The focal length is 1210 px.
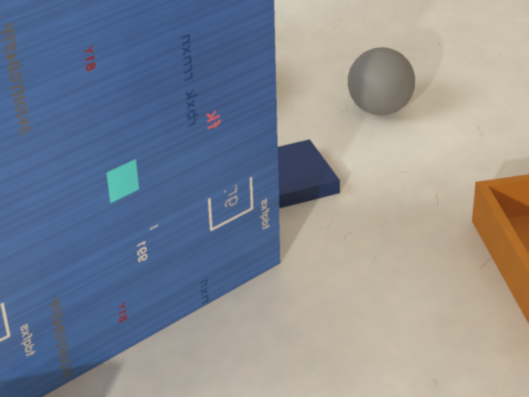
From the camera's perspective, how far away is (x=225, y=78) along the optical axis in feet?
1.852

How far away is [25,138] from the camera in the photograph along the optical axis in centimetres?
50.4

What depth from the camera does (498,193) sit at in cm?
66.8

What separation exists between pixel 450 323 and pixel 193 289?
13.2 centimetres

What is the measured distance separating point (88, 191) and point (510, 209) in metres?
0.256

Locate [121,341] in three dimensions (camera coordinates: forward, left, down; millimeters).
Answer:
(601, 71, 71)

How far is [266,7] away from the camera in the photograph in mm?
561

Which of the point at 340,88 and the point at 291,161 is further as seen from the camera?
the point at 340,88

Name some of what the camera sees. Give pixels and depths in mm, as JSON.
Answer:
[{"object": "ball", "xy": [381, 81], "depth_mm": 744}]

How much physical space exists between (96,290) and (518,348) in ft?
0.688

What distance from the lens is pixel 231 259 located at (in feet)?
2.062

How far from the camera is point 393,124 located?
2.509 feet

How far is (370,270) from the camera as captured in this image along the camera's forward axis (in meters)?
0.652

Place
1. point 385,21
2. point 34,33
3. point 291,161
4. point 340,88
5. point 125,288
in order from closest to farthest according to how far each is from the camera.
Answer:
1. point 34,33
2. point 125,288
3. point 291,161
4. point 340,88
5. point 385,21

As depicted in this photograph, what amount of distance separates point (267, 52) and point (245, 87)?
0.064ft

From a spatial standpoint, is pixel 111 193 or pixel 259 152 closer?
pixel 111 193

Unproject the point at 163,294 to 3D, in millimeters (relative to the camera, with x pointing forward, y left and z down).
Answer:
(606, 51, 48)

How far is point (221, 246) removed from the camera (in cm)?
61.8
